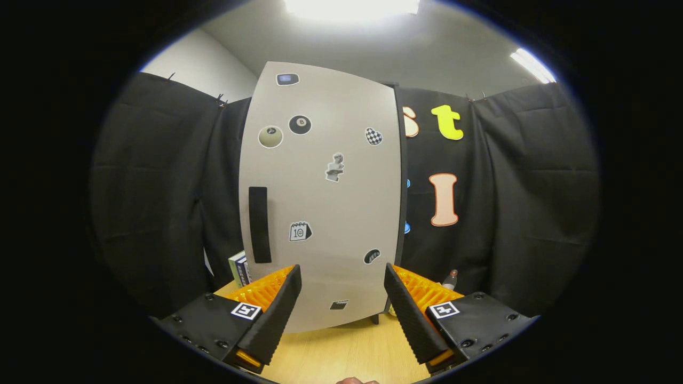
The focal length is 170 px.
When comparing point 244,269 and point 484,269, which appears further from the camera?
point 484,269

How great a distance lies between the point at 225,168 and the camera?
2.699 ft

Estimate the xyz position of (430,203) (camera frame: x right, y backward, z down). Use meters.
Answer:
(0.445, -0.840, 0.027)

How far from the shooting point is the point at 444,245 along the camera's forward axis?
0.81m

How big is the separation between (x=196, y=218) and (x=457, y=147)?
1.63 meters

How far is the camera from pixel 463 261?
789 mm

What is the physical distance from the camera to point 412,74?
1.01m

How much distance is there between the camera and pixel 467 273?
0.77 metres

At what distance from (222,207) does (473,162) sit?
149.1cm

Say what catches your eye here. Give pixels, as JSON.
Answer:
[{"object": "desk", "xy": [341, 352]}, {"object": "shoe cabinet door", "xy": [325, 197]}]

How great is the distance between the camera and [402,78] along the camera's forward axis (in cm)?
101.3

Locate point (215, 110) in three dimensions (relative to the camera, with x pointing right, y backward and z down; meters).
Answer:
(-0.915, -0.808, -0.718)

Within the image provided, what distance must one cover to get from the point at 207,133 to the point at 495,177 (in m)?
1.86

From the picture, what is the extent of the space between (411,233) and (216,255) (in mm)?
1151

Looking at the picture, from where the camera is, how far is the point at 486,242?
77.5cm

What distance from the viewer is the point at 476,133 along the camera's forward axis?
82.8 cm
